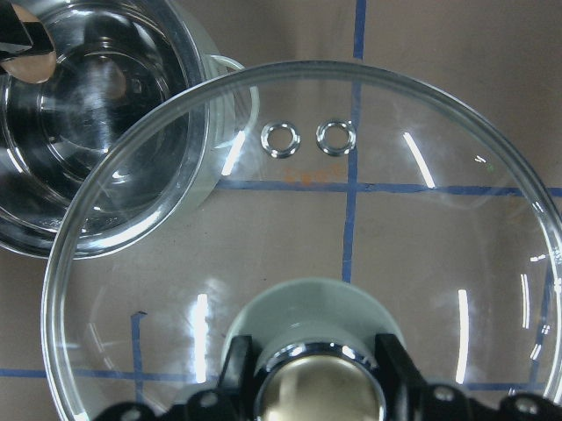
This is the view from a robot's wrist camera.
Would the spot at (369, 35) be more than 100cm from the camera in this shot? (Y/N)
N
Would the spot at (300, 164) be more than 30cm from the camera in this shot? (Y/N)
Y
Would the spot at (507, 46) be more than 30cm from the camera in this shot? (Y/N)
Y
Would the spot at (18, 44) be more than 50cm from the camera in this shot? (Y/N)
N
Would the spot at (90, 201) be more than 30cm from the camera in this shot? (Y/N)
N
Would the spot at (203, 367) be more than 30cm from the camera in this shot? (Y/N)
Y
